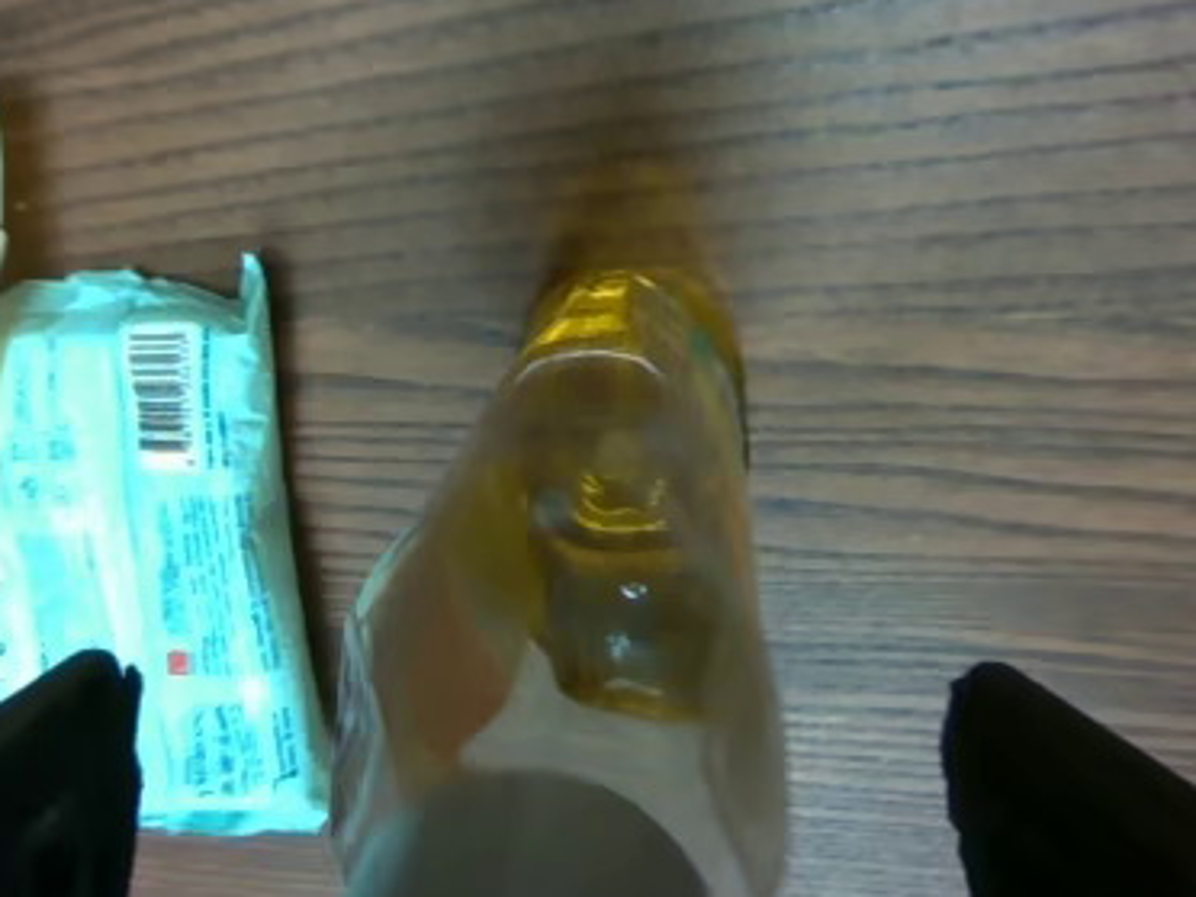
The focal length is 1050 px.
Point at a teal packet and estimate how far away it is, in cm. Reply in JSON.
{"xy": [139, 496], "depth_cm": 21.1}
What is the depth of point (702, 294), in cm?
20.9
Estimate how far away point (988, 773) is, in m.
0.087
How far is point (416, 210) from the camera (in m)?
0.214
